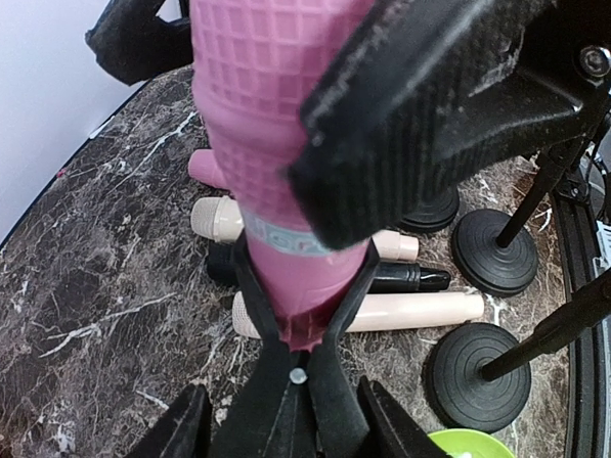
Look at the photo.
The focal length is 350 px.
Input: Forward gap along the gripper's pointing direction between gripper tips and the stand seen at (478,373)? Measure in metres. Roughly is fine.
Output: 0.11 metres
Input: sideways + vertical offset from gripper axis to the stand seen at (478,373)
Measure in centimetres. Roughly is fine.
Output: 17 centimetres to the right, 14 centimetres down
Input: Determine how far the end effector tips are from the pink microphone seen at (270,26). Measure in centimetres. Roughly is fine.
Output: 9 centimetres
